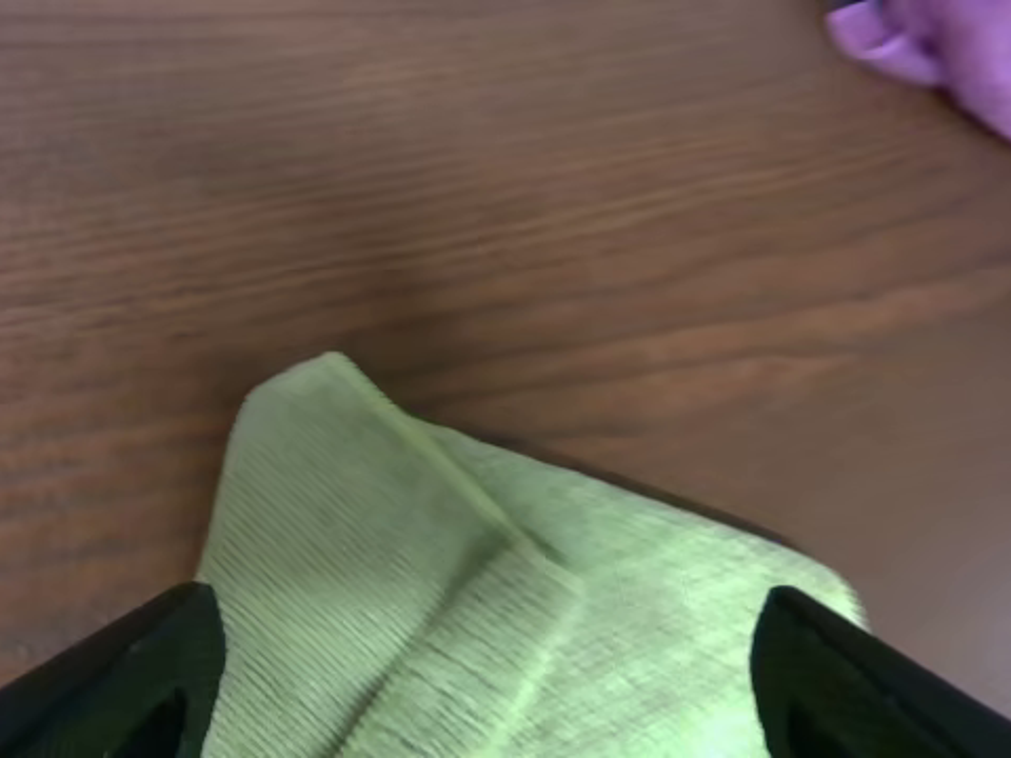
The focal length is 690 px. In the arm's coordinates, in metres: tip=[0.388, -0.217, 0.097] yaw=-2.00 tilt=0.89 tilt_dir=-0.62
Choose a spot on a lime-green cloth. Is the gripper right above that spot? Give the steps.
Lime-green cloth: at (481, 609)
Where the gripper would land: (397, 647)
Gap right in the picture: about 0.022 m
Gap up in the picture: about 0.010 m
Picture right, in the arm's axes = (cos(yaw), sin(yaw)) = (cos(-2.00), sin(-2.00)) = (-0.416, -0.909)
Picture up, in the arm's axes = (-sin(yaw), cos(yaw)) = (0.909, -0.416)
Move = gap right * picture right + gap up * picture up = 0.022 * (-0.416, -0.909) + 0.010 * (0.909, -0.416) = (0.000, -0.024) m
New position = tip + move = (0.388, -0.217) + (0.000, -0.024) = (0.388, -0.241) m
Length of the move = sqrt(0.000^2 + (-0.024)^2) = 0.024 m
Lined up (within 0.02 m)? 0.024 >= 0.02, so no
